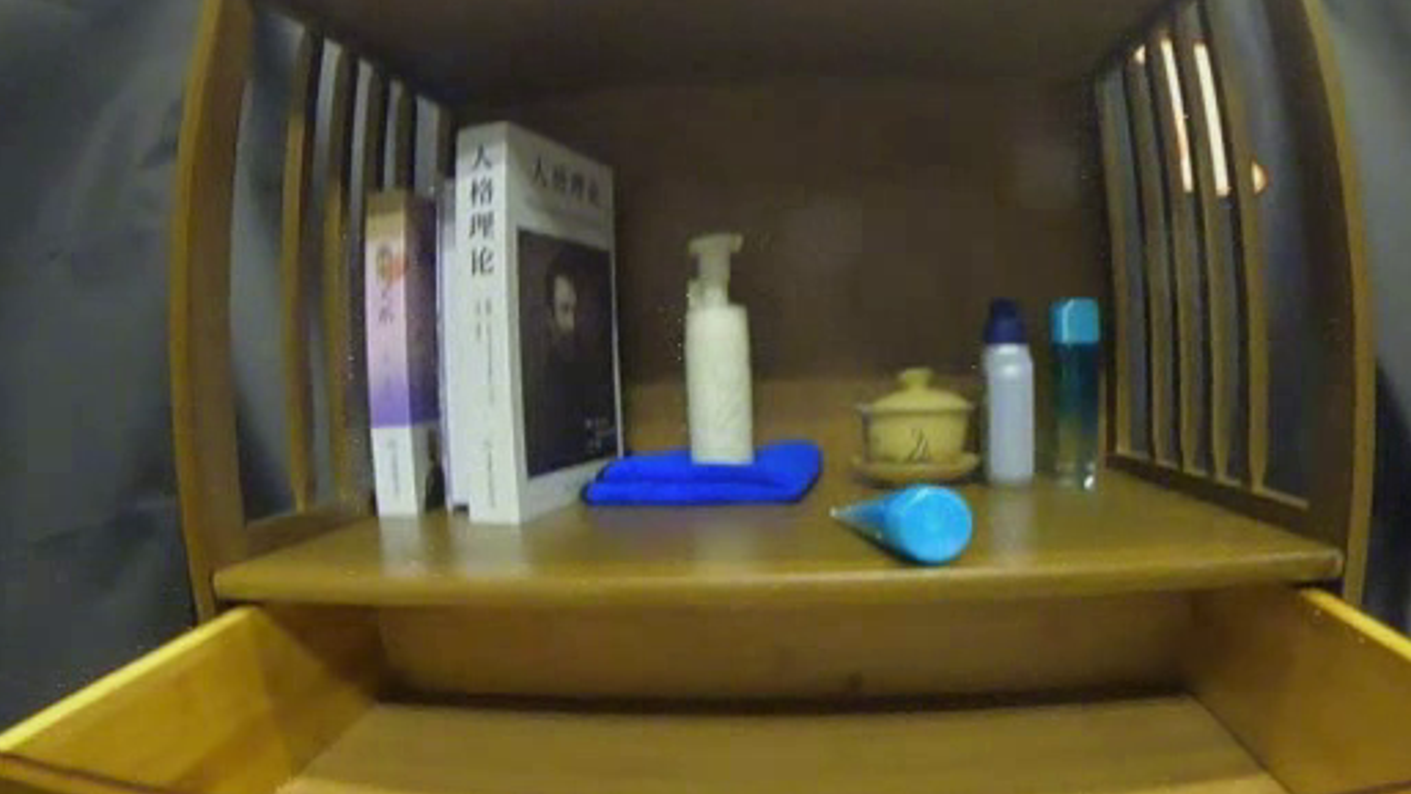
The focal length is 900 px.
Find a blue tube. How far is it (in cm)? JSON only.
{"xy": [918, 517], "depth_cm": 36.4}
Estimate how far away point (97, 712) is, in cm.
25.8
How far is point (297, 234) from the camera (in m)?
0.44
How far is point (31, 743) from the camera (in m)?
0.22
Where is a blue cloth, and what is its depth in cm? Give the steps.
Pixel: (651, 476)
Edge pixels: (602, 473), (819, 473)
Apparent size = 819 − 602 = 217 px
Physical size ≈ 13.6 cm
Distance from the camera = focal length × physical size / apparent size = 900 × 13.6 / 217 = 56.4 cm
